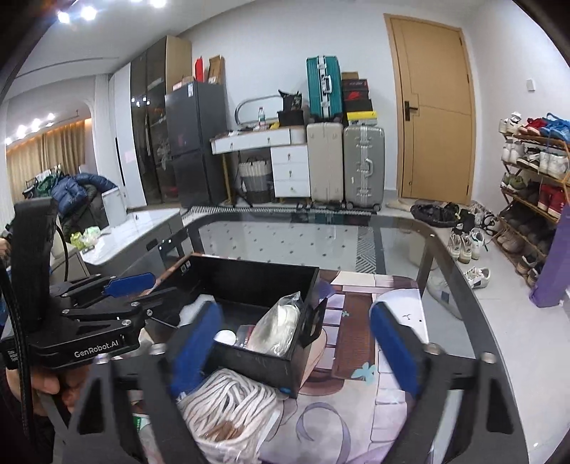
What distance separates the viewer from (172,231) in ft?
3.393

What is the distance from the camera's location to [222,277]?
0.883ft

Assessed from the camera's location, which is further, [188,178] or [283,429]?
[188,178]

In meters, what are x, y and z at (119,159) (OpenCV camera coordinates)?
(-2.647, -1.321, 2.277)

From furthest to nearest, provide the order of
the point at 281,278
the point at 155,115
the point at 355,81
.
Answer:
the point at 155,115 > the point at 355,81 > the point at 281,278

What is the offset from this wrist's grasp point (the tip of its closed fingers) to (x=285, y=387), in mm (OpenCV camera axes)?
(-9, 82, 29)

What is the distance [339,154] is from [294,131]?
44.7 cm

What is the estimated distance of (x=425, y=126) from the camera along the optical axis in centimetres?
168.0

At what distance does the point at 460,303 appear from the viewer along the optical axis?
0.857ft

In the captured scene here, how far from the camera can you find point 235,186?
2320 millimetres

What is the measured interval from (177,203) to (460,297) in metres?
2.806

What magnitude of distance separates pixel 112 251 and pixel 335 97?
6.116 feet

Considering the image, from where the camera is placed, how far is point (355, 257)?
44.7 cm

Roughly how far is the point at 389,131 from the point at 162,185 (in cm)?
276.5

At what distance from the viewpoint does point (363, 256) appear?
44.3cm

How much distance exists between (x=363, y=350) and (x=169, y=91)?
2892mm

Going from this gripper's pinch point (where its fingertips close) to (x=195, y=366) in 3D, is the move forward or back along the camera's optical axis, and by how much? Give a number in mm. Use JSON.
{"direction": "back", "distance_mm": 59}

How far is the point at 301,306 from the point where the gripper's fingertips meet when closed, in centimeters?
6.3

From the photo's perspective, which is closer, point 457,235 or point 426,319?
point 426,319

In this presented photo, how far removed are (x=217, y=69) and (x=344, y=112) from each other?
1.653 meters

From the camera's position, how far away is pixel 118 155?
2242 mm

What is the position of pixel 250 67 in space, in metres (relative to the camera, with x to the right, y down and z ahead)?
(-0.498, -1.981, 1.776)

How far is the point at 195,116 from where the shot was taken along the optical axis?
175.9 cm

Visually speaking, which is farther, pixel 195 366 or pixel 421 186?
pixel 421 186

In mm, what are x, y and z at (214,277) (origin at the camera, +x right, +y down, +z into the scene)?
(-107, 40, 273)

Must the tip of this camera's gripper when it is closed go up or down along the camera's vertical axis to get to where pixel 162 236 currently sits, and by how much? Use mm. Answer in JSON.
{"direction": "up", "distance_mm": 89}

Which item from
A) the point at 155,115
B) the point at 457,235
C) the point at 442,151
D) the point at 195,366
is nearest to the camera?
the point at 195,366
